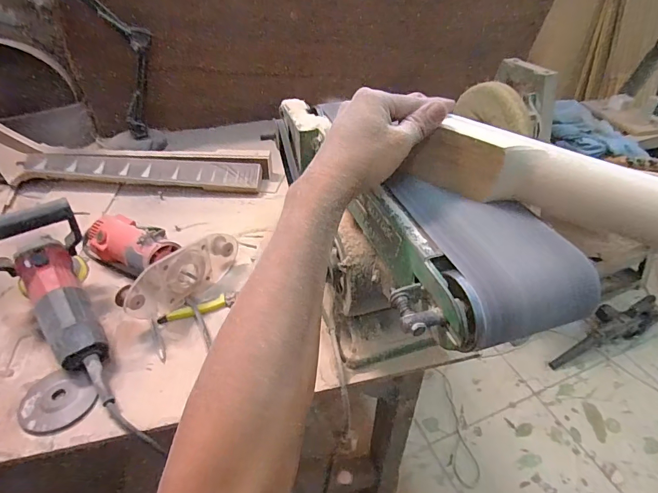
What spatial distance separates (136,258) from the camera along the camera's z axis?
607mm

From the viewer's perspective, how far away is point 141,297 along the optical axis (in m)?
0.539

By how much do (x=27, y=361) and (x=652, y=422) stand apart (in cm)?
154.4

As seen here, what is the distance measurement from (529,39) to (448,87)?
0.291m

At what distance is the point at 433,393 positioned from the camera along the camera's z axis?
124.1 cm

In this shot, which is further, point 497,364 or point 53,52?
point 497,364

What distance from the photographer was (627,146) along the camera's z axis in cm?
108.9

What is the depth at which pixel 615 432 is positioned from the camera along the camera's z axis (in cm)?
114.2

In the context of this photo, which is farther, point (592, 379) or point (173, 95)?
point (592, 379)

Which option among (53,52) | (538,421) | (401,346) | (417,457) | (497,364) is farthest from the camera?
(497,364)

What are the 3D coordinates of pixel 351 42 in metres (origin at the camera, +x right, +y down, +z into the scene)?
(0.065, -0.584, 1.122)

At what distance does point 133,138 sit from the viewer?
3.305 feet

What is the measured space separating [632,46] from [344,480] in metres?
1.877

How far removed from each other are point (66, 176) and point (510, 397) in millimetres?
1370

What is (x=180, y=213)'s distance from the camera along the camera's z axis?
2.666ft

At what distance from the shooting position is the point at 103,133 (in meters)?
1.070

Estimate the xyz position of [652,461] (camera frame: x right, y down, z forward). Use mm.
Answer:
(891, 592, 1083)

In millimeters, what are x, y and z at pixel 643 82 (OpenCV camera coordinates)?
(1117, -582, 1396)

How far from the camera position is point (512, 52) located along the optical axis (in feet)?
4.201

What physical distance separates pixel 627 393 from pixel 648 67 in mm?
1107

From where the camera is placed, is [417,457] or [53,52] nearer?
[53,52]

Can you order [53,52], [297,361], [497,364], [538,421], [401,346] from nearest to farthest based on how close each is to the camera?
1. [297,361]
2. [401,346]
3. [53,52]
4. [538,421]
5. [497,364]

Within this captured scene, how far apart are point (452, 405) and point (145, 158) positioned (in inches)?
43.32
